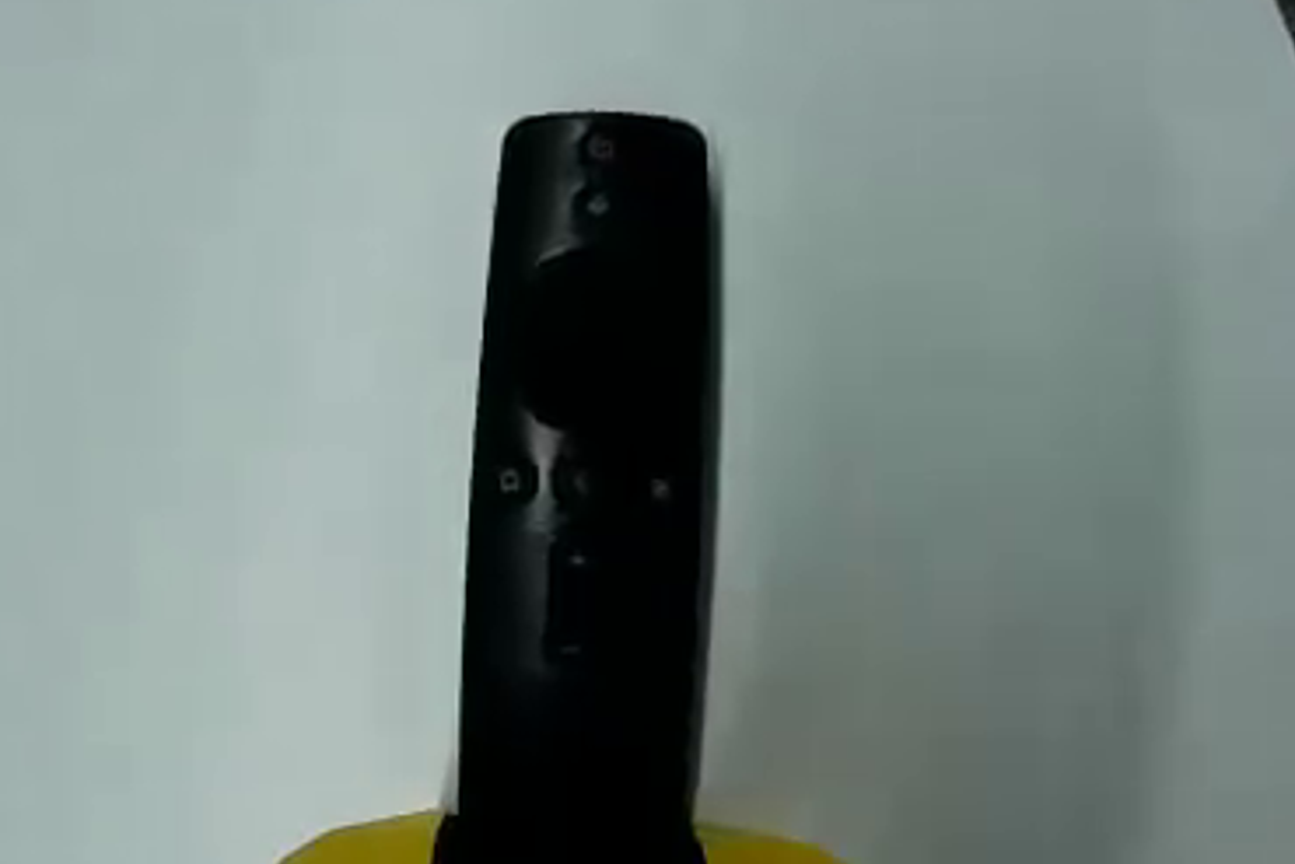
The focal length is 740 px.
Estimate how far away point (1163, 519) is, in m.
0.124
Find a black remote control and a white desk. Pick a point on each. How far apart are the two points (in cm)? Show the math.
Black remote control: pixel (586, 533), depth: about 10.7 cm
White desk: pixel (120, 253), depth: about 13.9 cm
Difference across the image: about 11.8 cm
Depth difference = 13.9 - 10.7 = 3.2 cm
Straight-line distance = sqrt(difference across the image^2 + depth difference^2) = sqrt(11.8^2 + 3.2^2) = 12.2 cm
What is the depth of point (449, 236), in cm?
13.6
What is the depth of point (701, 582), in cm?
11.8
